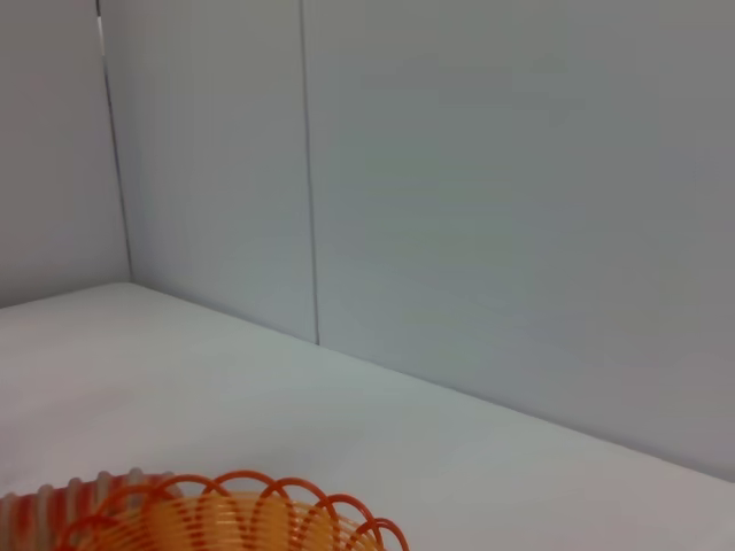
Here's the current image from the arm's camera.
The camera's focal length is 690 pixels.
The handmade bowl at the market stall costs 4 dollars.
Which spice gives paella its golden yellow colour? Saffron
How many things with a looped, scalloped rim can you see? There is one.
Can you measure the spot at pixel (451, 83) to the grey panelled wall at pixel (461, 172)? 6.6 centimeters
Is the spot at pixel (451, 83) nearer to the camera than the spot at pixel (100, 351), or the other way round? The spot at pixel (451, 83)
distance camera the spot at pixel (230, 241) 78.4 centimeters
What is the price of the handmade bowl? 4 dollars
Camera-to-grey panelled wall at pixel (461, 172) range? 53.2 centimeters
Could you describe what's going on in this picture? A plain white surface sits in front of pale, smooth panels that meet at a corner. At the bottom edge, part of an orange woven-looking item is visible, with something ribbed in red and pale tones beside it. The rest of the surface looks empty.
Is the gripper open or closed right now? It can't be told from this photo, because the gripper's jaws aren't clearly in view.
